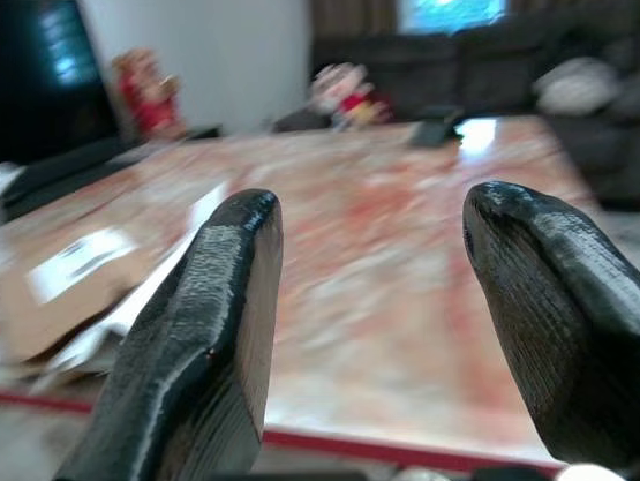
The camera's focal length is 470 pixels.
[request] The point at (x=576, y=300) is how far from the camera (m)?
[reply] 0.058 m or so.
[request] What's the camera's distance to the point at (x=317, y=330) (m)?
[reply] Estimated at 0.387 m.
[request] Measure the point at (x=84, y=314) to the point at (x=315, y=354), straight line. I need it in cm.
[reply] Close to 20.4 cm.
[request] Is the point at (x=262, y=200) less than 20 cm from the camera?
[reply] Yes.
